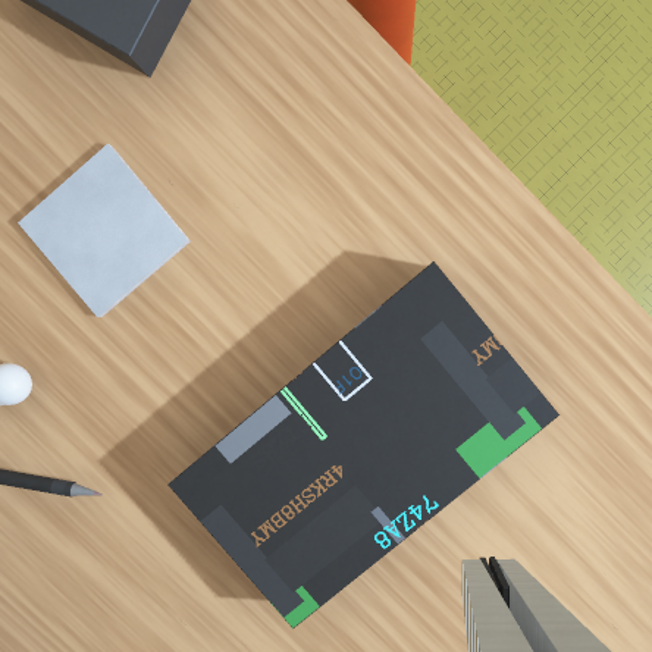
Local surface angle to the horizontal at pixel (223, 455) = 0°
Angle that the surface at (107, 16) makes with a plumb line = 90°
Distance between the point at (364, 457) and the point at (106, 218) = 24.4 cm
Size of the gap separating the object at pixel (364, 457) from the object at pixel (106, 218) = 12.2 cm
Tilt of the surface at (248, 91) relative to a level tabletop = 0°
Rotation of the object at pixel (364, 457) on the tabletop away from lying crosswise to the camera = 40°
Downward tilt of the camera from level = 85°
